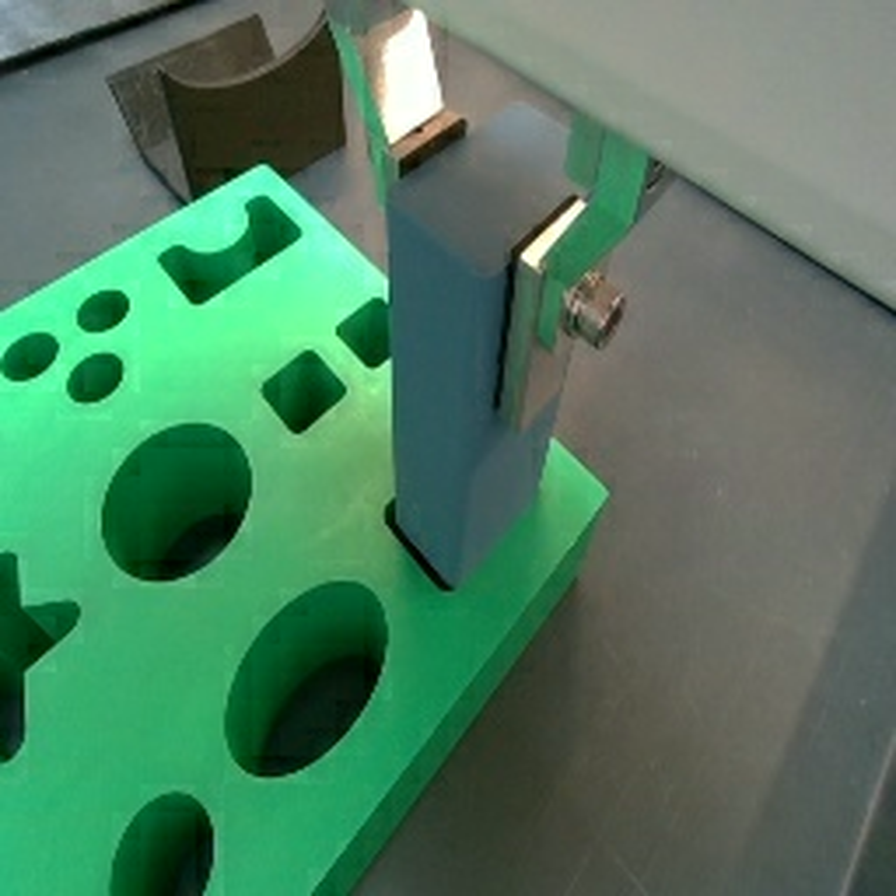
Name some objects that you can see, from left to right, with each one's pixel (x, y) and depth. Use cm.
brown curved bracket: [204, 113]; 32.4 cm
green block with holes: [225, 670]; 17.4 cm

